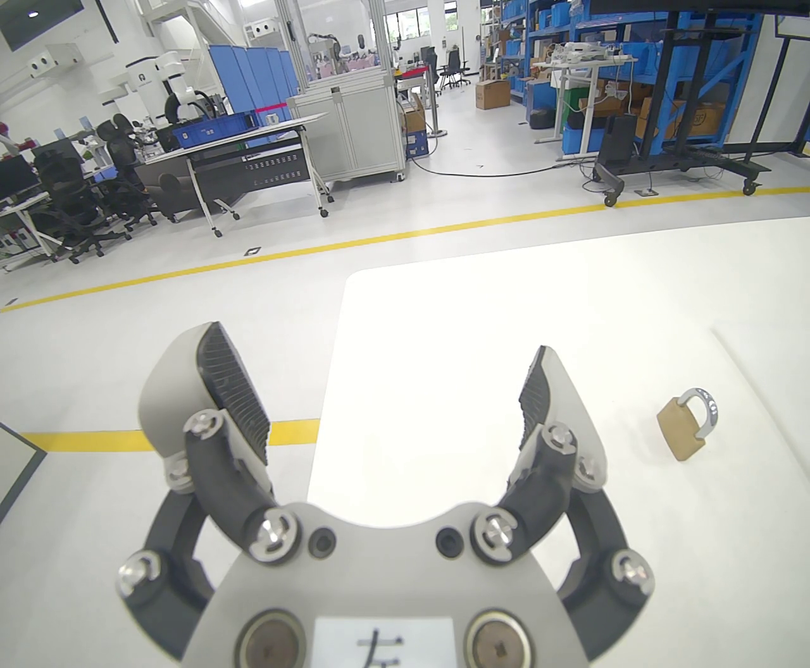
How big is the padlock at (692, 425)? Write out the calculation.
Actual size ≈ 4.1 cm
Edges: (678, 397), (702, 445)
Size in pixels = √((702 - 678)² + (445 - 397)²) = 54 px
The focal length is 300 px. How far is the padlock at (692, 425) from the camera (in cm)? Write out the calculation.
Depth = focal length × actual size / size in pixels = 300 × 4.1 / 54 = 22.8 cm
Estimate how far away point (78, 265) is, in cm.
287.7
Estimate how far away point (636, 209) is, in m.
1.83
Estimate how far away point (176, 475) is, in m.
0.07
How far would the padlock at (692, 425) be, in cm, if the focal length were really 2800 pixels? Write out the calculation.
Depth = focal length × actual size / size in pixels = 2800 × 4.1 / 54 = 212.6 cm
